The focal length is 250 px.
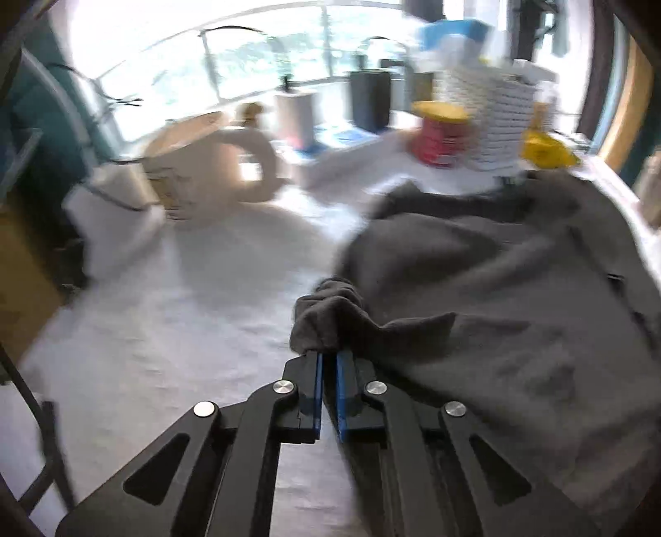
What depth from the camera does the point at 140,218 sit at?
0.669ft

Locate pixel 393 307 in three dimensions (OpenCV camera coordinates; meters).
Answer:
(0.038, 0.020, 0.146)

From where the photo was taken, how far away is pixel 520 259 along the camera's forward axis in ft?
0.496

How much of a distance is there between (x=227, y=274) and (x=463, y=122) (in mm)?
261

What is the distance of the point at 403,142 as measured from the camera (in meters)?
0.250

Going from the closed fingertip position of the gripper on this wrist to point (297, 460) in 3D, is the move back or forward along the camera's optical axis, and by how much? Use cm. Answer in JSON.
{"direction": "back", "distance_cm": 2.8}

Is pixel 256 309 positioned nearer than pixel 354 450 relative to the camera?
No

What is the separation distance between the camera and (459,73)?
0.177 metres

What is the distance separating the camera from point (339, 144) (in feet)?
0.748

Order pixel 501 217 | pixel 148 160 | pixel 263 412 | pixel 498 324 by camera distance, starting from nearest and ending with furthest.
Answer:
pixel 263 412, pixel 498 324, pixel 148 160, pixel 501 217

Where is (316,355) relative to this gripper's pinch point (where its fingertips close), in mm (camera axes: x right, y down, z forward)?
(-4, -1, -30)

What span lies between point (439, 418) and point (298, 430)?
4.3cm

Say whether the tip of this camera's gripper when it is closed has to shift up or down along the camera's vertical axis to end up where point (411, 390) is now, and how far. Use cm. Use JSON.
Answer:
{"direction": "down", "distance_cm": 2.3}

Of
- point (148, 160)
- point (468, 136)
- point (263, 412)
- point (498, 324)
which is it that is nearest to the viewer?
point (263, 412)

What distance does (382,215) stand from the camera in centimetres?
17.9

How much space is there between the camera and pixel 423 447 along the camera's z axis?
0.050 meters

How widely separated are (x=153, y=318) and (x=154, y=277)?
0.134ft

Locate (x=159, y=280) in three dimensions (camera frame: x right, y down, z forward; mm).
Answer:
(-139, 6, 176)

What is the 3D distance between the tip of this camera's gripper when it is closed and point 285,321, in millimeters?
34

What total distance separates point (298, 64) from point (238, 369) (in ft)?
6.193

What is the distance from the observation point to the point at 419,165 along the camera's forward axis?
245 millimetres

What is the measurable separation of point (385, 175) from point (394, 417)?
0.225 m

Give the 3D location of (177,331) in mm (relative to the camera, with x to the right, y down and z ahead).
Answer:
(-103, 39, 150)

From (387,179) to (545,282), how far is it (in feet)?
0.566

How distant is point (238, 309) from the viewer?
15.9 centimetres

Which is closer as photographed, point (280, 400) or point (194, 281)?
point (280, 400)

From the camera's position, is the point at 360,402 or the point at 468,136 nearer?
the point at 360,402
